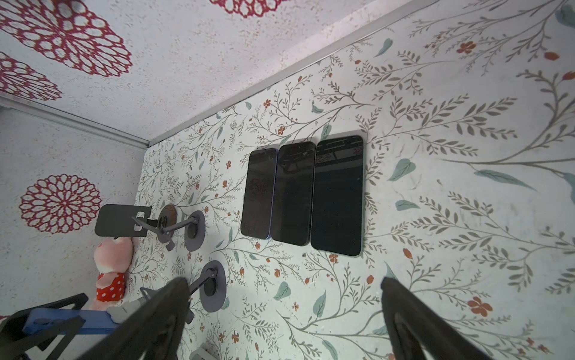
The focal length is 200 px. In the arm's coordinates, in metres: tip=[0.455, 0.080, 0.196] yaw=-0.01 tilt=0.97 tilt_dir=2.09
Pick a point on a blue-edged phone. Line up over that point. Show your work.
Blue-edged phone: pixel (260, 179)
Where the gripper would land: (375, 263)
Error right in the picture ≈ -0.173 m
Error up in the picture ≈ 0.125 m
Picture right, in the arm's axes = (cos(yaw), sin(yaw)) = (cos(-0.01), sin(-0.01)) = (1.000, -0.010)
Picture up, in the arm's axes = (-sin(yaw), cos(yaw)) = (0.010, 1.000)
Move = error right × picture right + error up × picture up = -0.173 × (1.000, -0.010) + 0.125 × (0.010, 1.000) = (-0.172, 0.127) m
Target = tip + move = (0.455, 0.080) + (-0.172, 0.127) = (0.283, 0.207) m
Length of the move = √((-0.172)² + 0.127²) = 0.214 m
Lined up already (within 0.02 m)? 0.214 ≥ 0.02, so no
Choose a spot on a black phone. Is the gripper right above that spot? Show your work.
Black phone: pixel (296, 156)
Where the gripper would land: (375, 263)
Error right in the picture ≈ -0.096 m
Error up in the picture ≈ 0.146 m
Picture right, in the arm's axes = (cos(yaw), sin(yaw)) = (cos(-0.01), sin(-0.01)) = (1.000, -0.010)
Picture up, in the arm's axes = (-sin(yaw), cos(yaw)) = (0.010, 1.000)
Move = error right × picture right + error up × picture up = -0.096 × (1.000, -0.010) + 0.146 × (0.010, 1.000) = (-0.095, 0.147) m
Target = tip + move = (0.455, 0.080) + (-0.095, 0.147) = (0.360, 0.227) m
Length of the move = √((-0.095)² + 0.147²) = 0.175 m
Lined up (within 0.02 m)? 0.175 ≥ 0.02, so no
